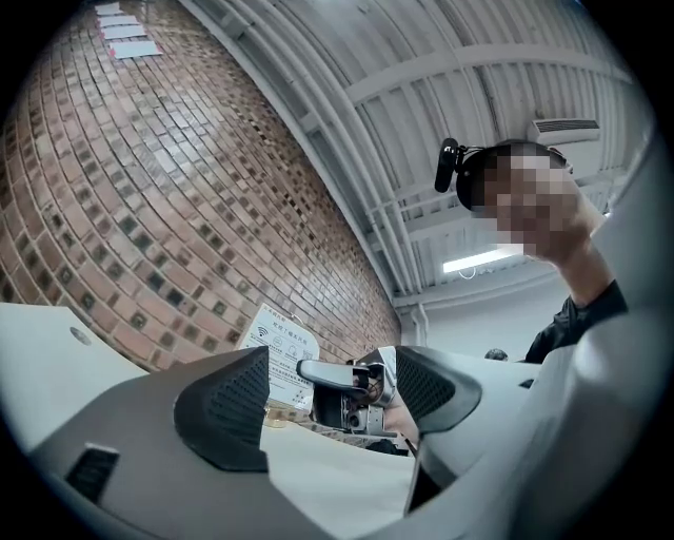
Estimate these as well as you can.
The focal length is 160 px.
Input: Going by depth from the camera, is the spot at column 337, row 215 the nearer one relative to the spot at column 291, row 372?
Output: No
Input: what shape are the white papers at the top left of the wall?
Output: rectangular
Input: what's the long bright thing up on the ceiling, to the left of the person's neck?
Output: it's a lit tube-style ceiling light.
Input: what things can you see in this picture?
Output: there's a brick wall with papers on it, a printed sign with a wifi symbol, a metallic object between the gripper jaws, a person wearing a head-mounted device, a ceiling light and an air conditioner.
